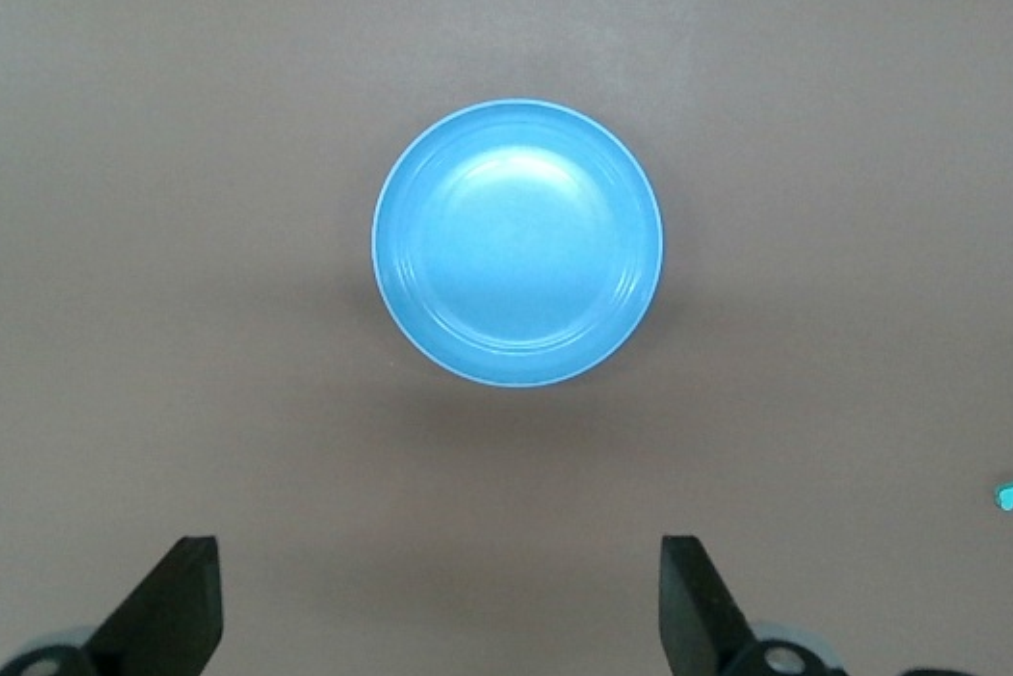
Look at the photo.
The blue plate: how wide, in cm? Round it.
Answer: About 20 centimeters.
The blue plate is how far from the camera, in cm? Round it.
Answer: About 53 centimeters.
